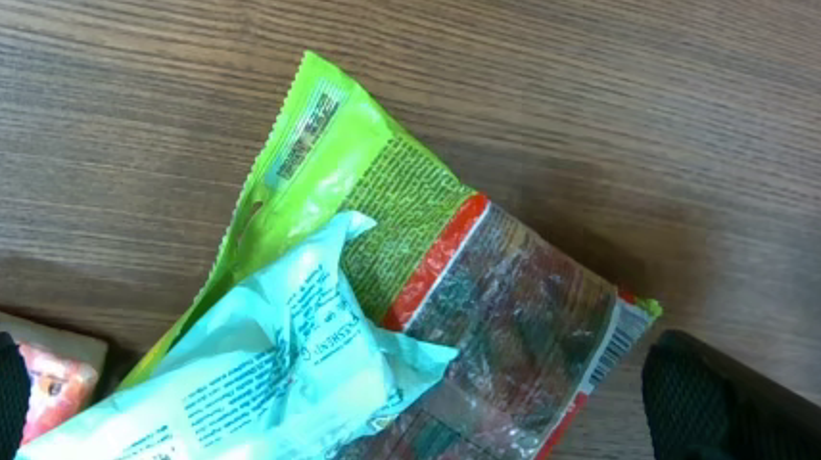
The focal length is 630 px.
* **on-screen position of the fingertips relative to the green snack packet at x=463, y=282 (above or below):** below
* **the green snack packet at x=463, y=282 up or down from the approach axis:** down
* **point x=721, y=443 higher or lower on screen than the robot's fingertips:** lower
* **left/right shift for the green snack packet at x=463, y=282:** right: 45 mm
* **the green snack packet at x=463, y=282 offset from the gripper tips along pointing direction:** 106 mm
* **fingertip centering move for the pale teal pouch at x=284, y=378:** left: 15 mm; down: 67 mm
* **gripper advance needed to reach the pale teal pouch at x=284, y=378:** 61 mm
